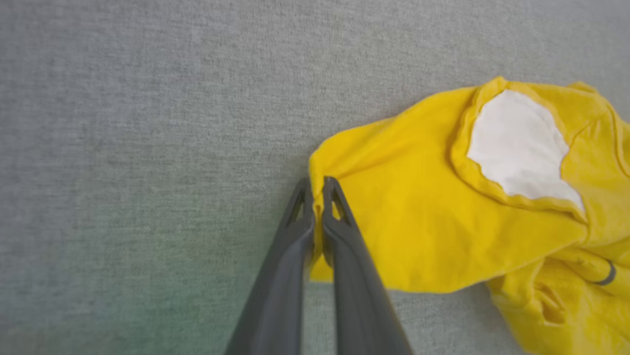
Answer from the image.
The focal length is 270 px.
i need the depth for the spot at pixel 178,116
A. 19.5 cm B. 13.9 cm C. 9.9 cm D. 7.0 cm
C
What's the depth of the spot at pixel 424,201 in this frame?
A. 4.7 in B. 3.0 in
A
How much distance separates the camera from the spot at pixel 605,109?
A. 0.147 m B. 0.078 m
A
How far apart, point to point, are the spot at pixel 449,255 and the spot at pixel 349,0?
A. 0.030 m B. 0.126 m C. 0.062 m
B
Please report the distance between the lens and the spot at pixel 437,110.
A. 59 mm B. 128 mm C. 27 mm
B
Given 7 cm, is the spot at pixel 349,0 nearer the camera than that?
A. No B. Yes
A
